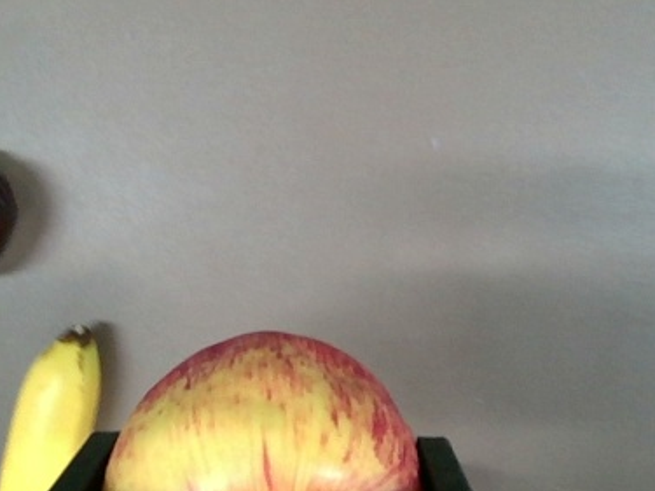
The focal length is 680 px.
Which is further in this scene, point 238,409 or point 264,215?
point 264,215

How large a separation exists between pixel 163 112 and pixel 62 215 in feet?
0.243

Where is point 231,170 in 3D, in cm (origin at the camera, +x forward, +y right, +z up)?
(34.1, -4.9, 3.8)

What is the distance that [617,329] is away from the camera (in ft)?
1.146

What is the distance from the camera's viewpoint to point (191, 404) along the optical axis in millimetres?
126

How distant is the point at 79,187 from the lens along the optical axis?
1.117 feet

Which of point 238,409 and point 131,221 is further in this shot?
point 131,221

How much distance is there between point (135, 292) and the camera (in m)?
0.346

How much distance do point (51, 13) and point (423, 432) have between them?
28.5cm

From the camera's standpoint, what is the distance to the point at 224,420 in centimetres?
12.2

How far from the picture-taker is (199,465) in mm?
118

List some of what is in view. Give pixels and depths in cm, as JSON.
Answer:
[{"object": "apple", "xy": [262, 476], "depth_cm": 11.8}]

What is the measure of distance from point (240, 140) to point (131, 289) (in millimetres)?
94

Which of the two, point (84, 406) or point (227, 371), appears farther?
point (84, 406)

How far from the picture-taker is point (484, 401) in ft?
1.153

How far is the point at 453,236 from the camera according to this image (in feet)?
1.132

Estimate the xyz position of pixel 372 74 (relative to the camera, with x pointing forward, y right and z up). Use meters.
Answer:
(0.338, 0.023, 0.086)

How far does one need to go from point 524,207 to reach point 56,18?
0.254 meters
